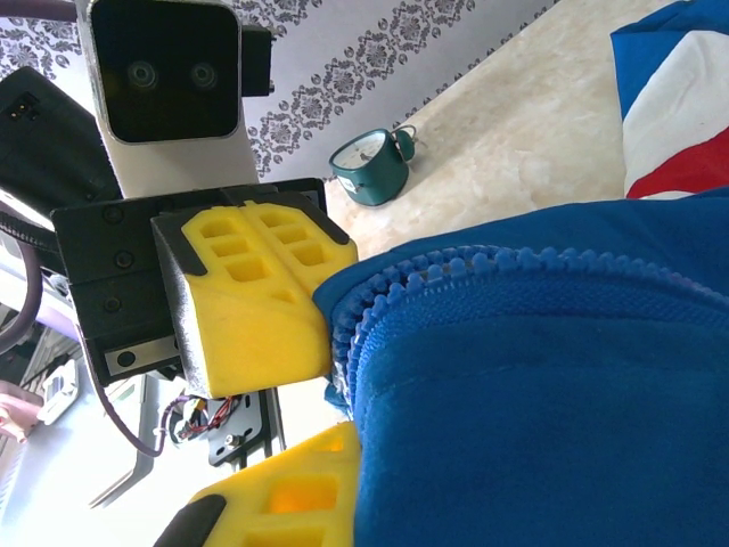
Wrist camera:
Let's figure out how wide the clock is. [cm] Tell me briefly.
The estimated width of the clock is 9.5 centimetres.
